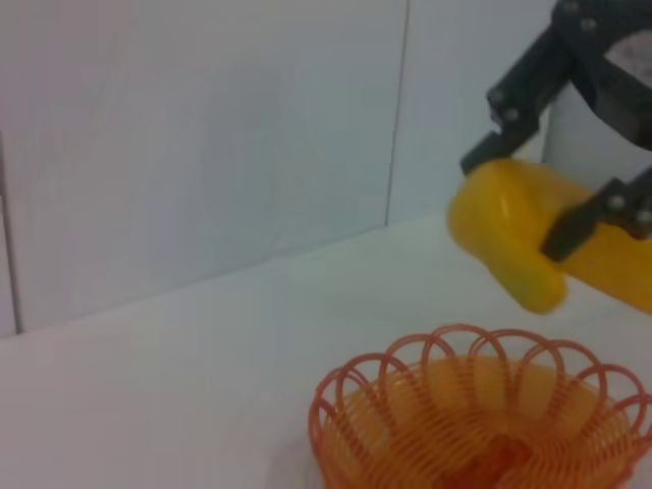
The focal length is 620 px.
Input: Can you tell how far the basket at column 479, row 418 is from the camera? Measure in cm.
Output: 31.8 cm
Input: Using depth, how far is the surface at column 66, row 112 from the basket at column 479, row 418? Measure in cm.
Output: 29.9 cm
Input: The surface at column 450, row 371 vs the surface at column 325, row 174: is the first one farther from the camera?
Output: no
Input: what depth is the surface at column 549, row 141 at
Measure in cm.
Output: 88.9 cm
